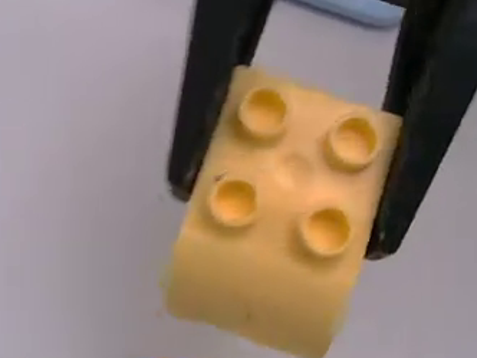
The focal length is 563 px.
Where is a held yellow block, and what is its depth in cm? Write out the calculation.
Position in the image: (276, 210)
Edge pixels: (240, 335), (323, 92)
Size in pixels = √((323 - 240)² + (335 - 92)²) = 257 px
Real size ≈ 4.6 cm
Depth = focal length · real size / size in pixels = 563 · 4.6 / 257 = 10.1 cm
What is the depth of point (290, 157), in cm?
9.6
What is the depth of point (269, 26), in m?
0.42
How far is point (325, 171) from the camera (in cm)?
9.6
